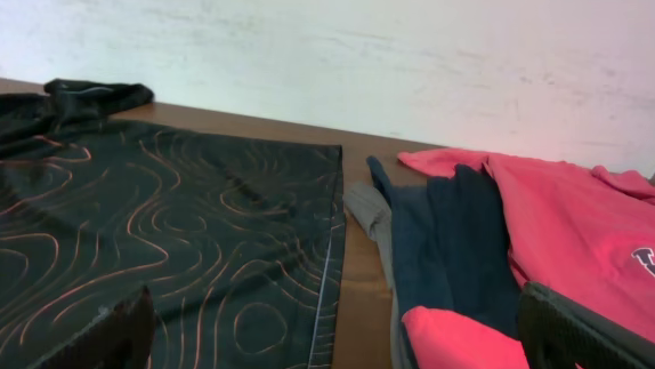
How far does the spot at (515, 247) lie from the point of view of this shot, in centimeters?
The camera is 34.7 centimeters from the spot at (515, 247).
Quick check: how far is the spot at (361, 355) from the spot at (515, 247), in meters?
0.182 meters
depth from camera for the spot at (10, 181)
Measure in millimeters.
About 379 millimeters.
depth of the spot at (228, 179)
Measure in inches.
That's 17.3 inches.
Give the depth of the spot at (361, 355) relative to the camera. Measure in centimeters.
It's roughly 27.2 centimeters from the lens.
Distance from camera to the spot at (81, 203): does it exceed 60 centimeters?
No
